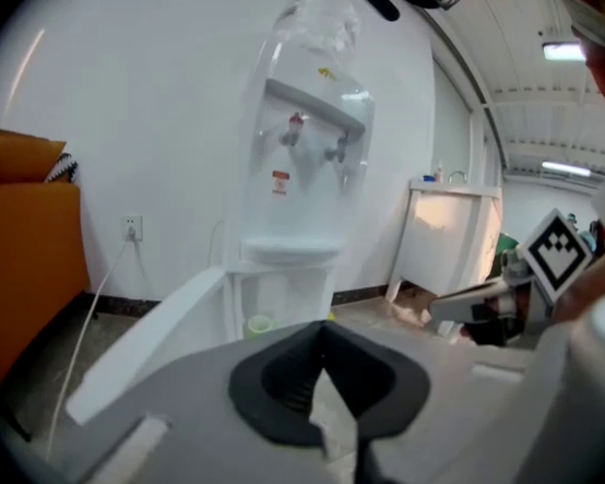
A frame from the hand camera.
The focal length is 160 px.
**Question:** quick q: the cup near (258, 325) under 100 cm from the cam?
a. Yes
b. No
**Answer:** a

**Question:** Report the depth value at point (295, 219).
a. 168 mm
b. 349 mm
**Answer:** b

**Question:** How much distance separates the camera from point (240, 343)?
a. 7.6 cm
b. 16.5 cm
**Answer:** a

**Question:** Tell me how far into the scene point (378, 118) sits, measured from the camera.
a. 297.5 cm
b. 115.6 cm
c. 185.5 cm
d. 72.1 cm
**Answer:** d

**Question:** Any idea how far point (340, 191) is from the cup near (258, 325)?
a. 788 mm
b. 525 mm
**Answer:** b

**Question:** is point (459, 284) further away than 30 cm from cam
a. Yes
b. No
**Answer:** a

